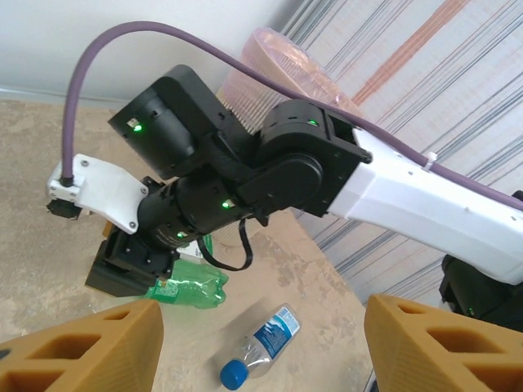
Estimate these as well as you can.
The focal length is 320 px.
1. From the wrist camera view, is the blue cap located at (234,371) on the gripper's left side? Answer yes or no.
Yes
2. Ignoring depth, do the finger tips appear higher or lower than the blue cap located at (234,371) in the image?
The finger tips are higher in the image.
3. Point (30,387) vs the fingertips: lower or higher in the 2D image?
In the 2D image, point (30,387) appears lower than the fingertips.
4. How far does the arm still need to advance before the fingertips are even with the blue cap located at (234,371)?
I'd say 185 mm.
